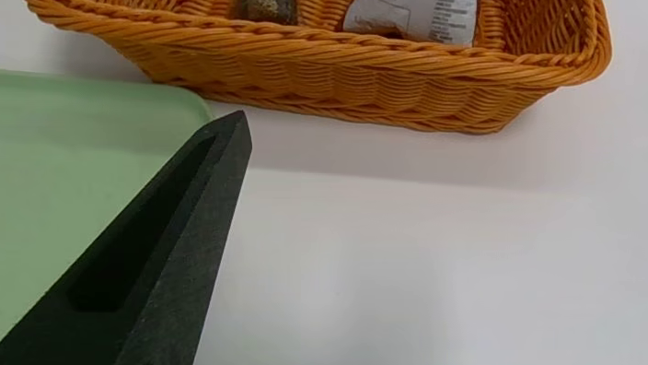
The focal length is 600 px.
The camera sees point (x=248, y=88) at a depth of 36.4 cm.
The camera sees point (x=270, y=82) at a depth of 34.7 cm.
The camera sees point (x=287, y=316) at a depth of 29.9 cm.
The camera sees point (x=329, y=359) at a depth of 28.5 cm.
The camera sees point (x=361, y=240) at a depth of 32.6 cm.
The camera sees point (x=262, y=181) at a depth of 35.1 cm.
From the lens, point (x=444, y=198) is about 34.3 cm away.
